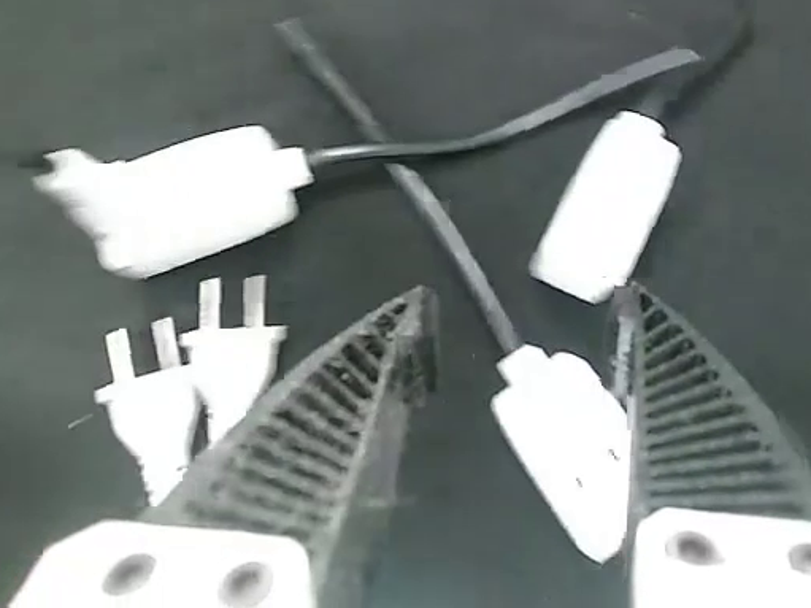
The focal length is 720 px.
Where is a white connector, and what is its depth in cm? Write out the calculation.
Position in the image: (156, 211)
Endpoints: (169, 147), (184, 264)
Span in pixels = √((184 − 169)² + (264 − 147)²) = 118 px
Real span ≈ 3.4 cm
Distance = focal length × real span ÷ span in pixels = 720 × 3.4 ÷ 118 = 20.7 cm
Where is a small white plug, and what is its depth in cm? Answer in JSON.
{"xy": [153, 408], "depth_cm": 20.3}
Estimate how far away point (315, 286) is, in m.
0.218
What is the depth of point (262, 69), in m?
0.234
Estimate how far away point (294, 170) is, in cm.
21.5
